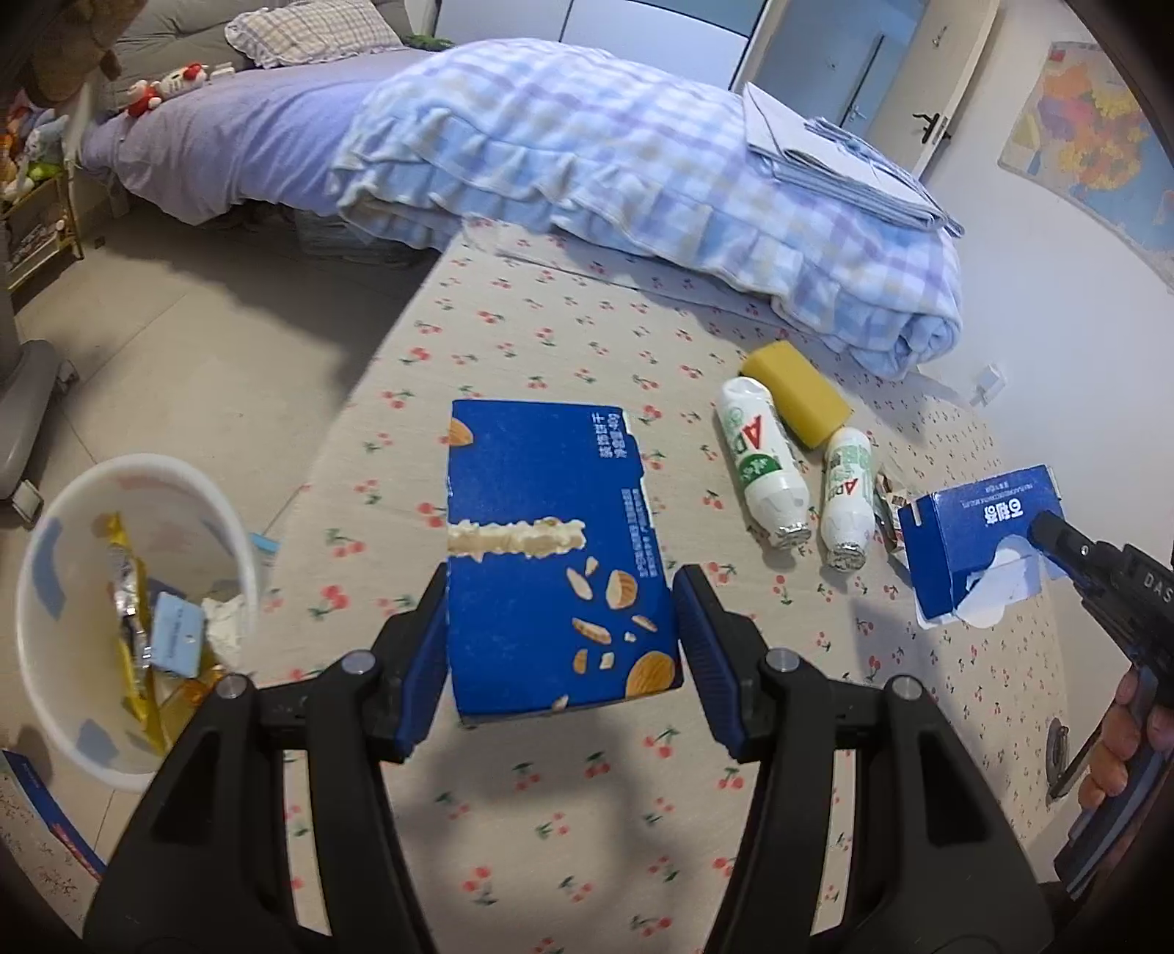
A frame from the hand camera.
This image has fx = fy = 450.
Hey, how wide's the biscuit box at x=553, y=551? Probably around 56 millimetres.
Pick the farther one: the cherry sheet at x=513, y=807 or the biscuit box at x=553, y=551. I'd go with the cherry sheet.
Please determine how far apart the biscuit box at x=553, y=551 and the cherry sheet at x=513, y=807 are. It's about 117 millimetres.
